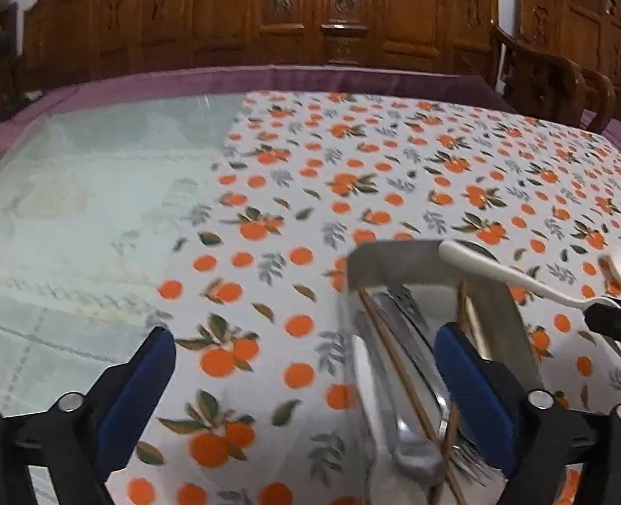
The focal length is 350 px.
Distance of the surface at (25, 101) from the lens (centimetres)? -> 104.8
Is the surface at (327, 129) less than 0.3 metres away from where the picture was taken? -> No.
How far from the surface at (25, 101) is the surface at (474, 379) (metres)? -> 1.776
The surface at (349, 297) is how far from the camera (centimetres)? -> 28.1
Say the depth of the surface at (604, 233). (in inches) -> 13.7
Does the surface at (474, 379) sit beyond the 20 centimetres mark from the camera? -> No.
